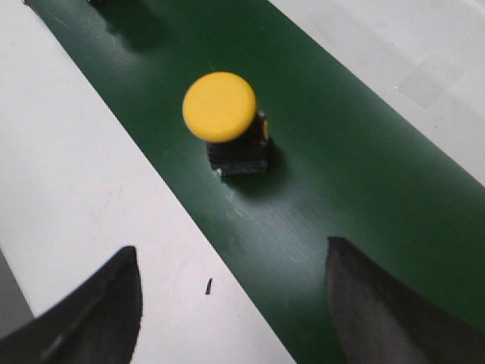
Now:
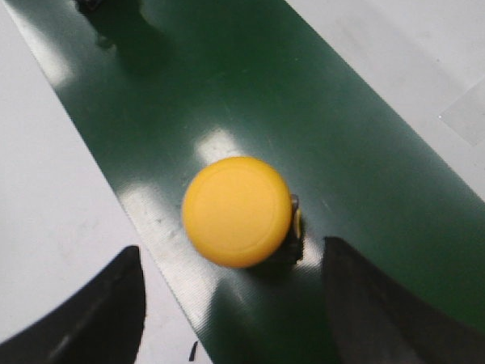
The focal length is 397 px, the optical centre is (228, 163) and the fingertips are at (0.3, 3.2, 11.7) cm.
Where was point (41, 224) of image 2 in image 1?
[73, 194]
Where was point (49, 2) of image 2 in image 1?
out of view
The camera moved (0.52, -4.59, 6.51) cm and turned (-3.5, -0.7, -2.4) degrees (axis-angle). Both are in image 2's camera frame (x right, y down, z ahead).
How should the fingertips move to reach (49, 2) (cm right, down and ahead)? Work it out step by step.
In image 1: out of view, so can't triangulate
Depth: about 28.0 cm
Right of the camera = (x - centre x) * depth / focal length = (49 - 228) * 28.0 / 397 = -12.6 cm
Down from the camera = (y - centre y) * depth / focal length = (2 - 163) * 28.0 / 397 = -11.4 cm
Offset = (right, down, depth) - fingertips = (-12.6, -11.4, 28.0) - (0.3, 3.2, 11.7) = (-12.9, -14.6, 16.3) cm
Between the fingers? no
